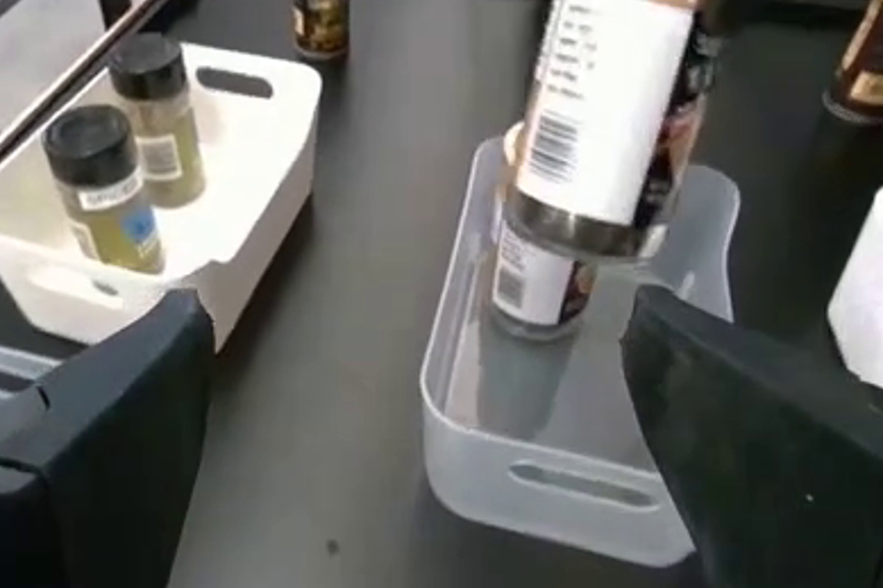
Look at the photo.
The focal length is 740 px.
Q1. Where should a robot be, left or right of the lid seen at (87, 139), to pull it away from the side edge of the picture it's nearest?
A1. right

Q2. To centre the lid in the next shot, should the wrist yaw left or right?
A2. left

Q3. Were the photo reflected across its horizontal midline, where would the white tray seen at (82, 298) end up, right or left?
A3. left

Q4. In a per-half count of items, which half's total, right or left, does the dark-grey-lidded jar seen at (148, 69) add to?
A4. left

